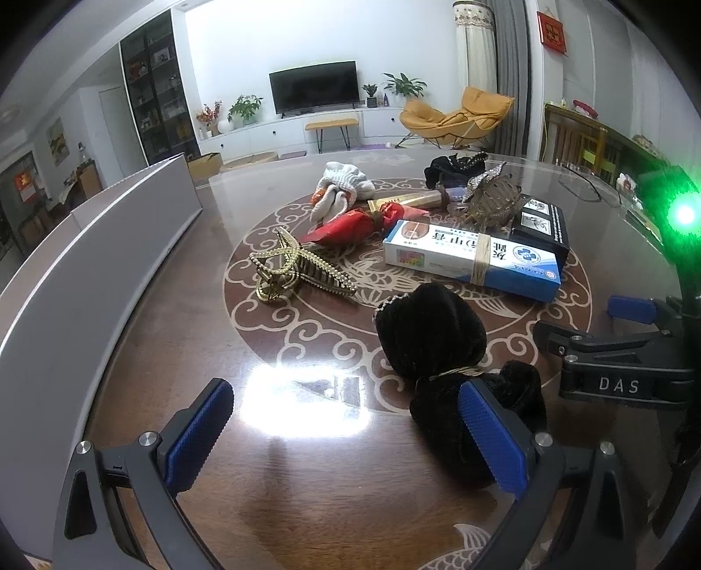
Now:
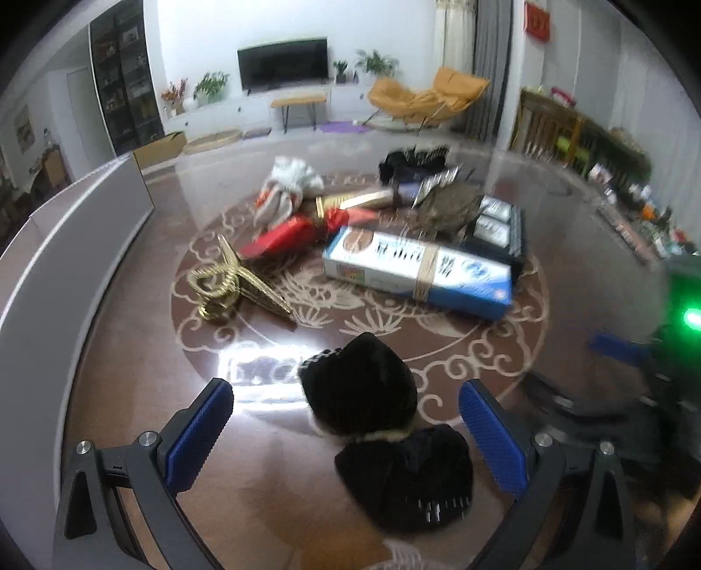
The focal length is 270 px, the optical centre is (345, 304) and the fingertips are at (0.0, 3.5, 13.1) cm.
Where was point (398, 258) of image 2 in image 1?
[455, 244]
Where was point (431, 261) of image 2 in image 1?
[486, 247]
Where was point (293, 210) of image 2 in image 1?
[348, 207]
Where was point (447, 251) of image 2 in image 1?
[498, 240]
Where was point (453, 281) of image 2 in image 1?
[507, 263]
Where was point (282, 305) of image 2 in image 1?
[346, 284]
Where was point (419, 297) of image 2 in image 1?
[477, 280]
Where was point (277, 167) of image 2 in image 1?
[330, 170]
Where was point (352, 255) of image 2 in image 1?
[412, 241]
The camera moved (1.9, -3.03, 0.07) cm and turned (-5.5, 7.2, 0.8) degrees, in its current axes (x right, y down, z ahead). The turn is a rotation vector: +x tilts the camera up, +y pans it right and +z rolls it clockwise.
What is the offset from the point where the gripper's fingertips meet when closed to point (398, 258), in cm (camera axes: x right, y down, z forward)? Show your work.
Same point in image 1: (455, 244)
Lens distortion: too large to triangulate
Depth ≈ 18.5 cm
Right of the camera = (x − centre x) × depth / focal length = (398 − 345) × 18.5 / 270 = 3.6 cm
Down from the camera = (y − centre y) × depth / focal length = (258 − 304) × 18.5 / 270 = -3.2 cm
From the fingertips = (right, down, depth) − fingertips = (3.6, -3.2, 18.5) − (0.0, 3.5, 13.1) = (3.6, -6.7, 5.4) cm
Would the fingertips close on that exact spot? no
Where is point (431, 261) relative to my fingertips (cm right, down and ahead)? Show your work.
Same point in image 1: (486, 247)
Lens distortion: too large to triangulate
Depth ≈ 18.1 cm
Right of the camera ≈ 6.0 cm
Down from the camera ≈ -3.0 cm
From the fingertips = (right, down, depth) − fingertips = (6.0, -3.0, 18.1) − (0.0, 3.5, 13.1) = (6.0, -6.5, 5.0) cm
Would the fingertips close on that exact spot? no
